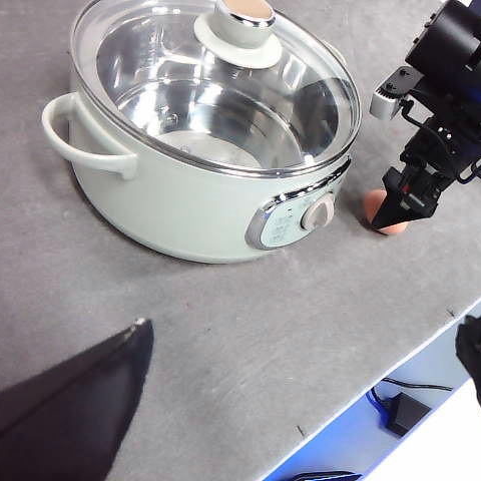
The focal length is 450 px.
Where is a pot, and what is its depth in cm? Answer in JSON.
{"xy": [212, 114], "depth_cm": 49.9}
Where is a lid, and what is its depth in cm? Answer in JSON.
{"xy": [221, 84], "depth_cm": 48.1}
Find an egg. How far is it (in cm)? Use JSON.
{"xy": [375, 197], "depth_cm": 52.0}
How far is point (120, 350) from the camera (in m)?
0.110
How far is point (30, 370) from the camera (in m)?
0.326
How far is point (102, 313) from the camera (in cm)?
36.7
